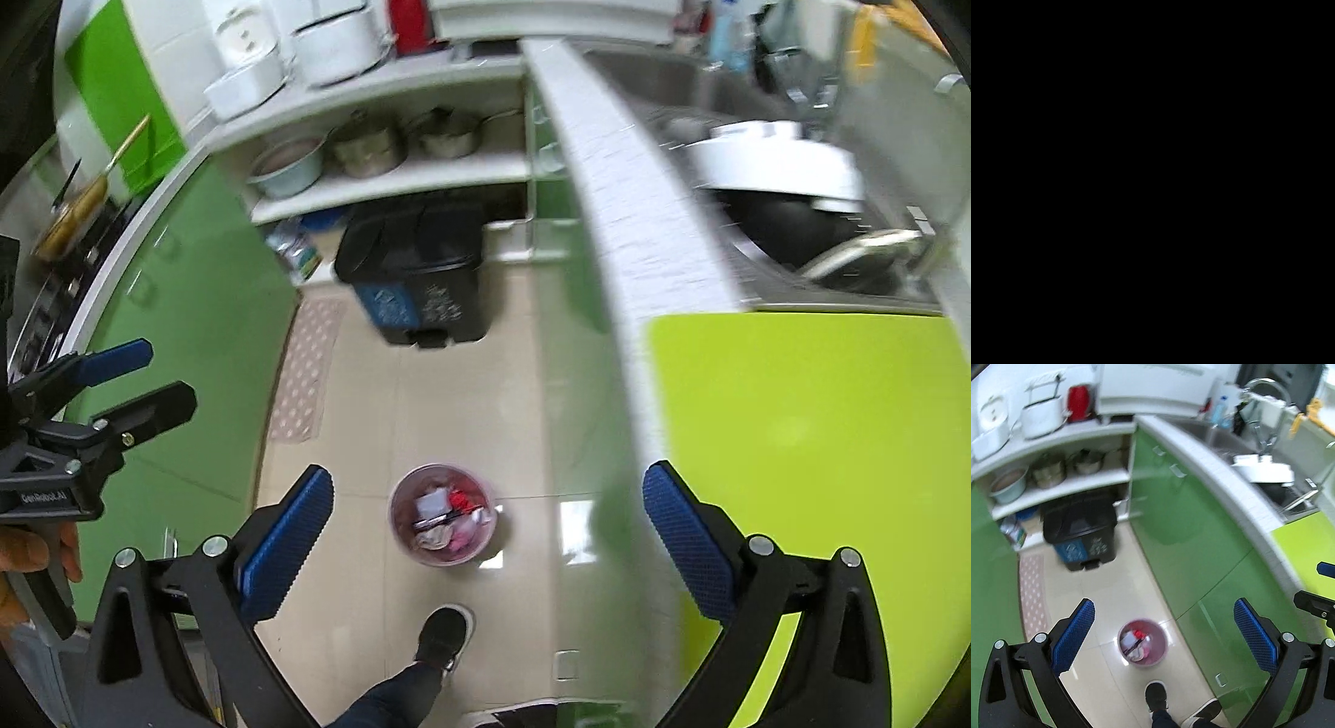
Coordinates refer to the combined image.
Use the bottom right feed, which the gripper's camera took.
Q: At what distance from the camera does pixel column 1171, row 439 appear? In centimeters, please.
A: around 46.5 cm
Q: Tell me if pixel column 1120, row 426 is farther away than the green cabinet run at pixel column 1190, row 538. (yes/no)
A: yes
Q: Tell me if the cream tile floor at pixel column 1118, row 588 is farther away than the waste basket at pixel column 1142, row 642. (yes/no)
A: yes
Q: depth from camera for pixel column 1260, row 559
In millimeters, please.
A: around 294 mm
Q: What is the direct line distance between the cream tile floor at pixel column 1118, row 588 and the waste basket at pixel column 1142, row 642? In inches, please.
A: around 14.8 in
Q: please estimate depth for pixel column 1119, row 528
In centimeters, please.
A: around 129.6 cm
